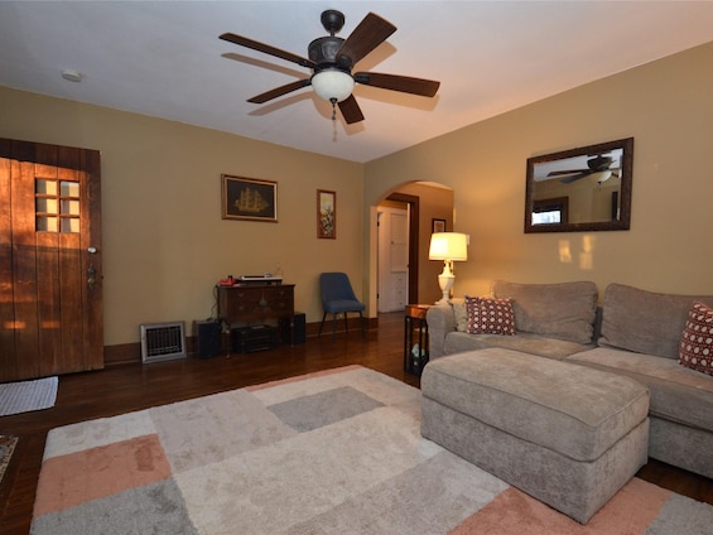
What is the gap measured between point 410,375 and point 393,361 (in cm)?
49

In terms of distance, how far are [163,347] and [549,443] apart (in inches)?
152

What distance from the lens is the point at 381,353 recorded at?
4.13 m

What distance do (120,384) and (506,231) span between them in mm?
3978

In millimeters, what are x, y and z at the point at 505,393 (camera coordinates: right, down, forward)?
(740, 622, 1703)

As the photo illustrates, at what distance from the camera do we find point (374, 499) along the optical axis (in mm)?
1622

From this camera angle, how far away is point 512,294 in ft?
10.6

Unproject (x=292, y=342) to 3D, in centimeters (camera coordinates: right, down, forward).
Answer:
(-83, 98, 462)

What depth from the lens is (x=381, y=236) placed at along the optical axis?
7050 mm

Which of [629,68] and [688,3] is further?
[629,68]

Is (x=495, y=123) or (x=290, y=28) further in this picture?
(x=495, y=123)

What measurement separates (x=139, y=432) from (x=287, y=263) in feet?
9.58

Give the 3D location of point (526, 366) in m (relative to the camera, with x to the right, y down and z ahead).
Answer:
(0.97, 0.56, 1.95)

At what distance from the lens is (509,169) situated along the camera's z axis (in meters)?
3.58

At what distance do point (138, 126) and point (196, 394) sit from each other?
293cm

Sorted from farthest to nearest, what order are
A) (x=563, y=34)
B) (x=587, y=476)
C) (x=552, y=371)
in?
(x=563, y=34) > (x=552, y=371) > (x=587, y=476)

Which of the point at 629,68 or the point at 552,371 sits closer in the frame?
the point at 552,371

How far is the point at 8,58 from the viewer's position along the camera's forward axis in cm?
285

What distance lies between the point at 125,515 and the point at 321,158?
4.55 metres

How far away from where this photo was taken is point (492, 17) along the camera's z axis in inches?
84.5

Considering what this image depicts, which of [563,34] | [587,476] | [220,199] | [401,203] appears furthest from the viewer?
[401,203]

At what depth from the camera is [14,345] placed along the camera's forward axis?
3.23m

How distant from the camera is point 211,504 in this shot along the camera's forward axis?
5.32 feet
